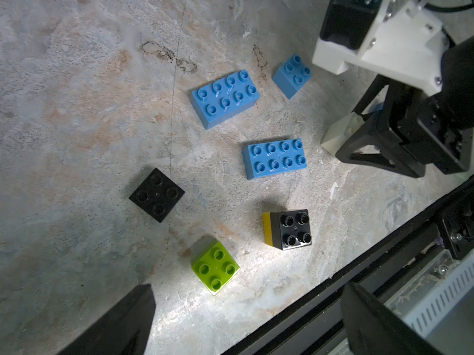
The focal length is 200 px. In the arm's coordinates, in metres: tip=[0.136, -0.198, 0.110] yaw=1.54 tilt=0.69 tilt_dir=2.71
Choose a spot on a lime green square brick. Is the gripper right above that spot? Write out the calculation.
Lime green square brick: at (215, 269)
Where the gripper would land: (218, 258)
Error right in the picture ≈ -0.002 m
Error up in the picture ≈ -0.009 m
Picture right, in the arm's axes = (cos(yaw), sin(yaw)) = (cos(1.54), sin(1.54)) = (0.031, 1.000)
Picture up, in the arm's axes = (-sin(yaw), cos(yaw)) = (-1.000, 0.031)
Move = error right × picture right + error up × picture up = -0.002 × (0.031, 1.000) + (-0.009) × (-1.000, 0.031) = (0.009, -0.002) m
New position = tip + move = (0.136, -0.198) + (0.009, -0.002) = (0.145, -0.200) m
Distance to move = √(0.009² + (-0.002)²) = 0.009 m
Lined up (within 0.02 m)? 0.009 < 0.02, so yes
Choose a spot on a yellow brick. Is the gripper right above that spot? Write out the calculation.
Yellow brick: at (268, 229)
Where the gripper would land: (218, 258)
Error right in the picture ≈ 0.052 m
Error up in the picture ≈ 0.021 m
Picture right, in the arm's axes = (cos(yaw), sin(yaw)) = (cos(1.54), sin(1.54)) = (0.031, 1.000)
Picture up, in the arm's axes = (-sin(yaw), cos(yaw)) = (-1.000, 0.031)
Move = error right × picture right + error up × picture up = 0.052 × (0.031, 1.000) + 0.021 × (-1.000, 0.031) = (-0.019, 0.053) m
New position = tip + move = (0.136, -0.198) + (-0.019, 0.053) = (0.117, -0.145) m
Distance to move = √((-0.019)² + 0.053²) = 0.056 m
Lined up (within 0.02 m)? 0.056 ≥ 0.02, so no
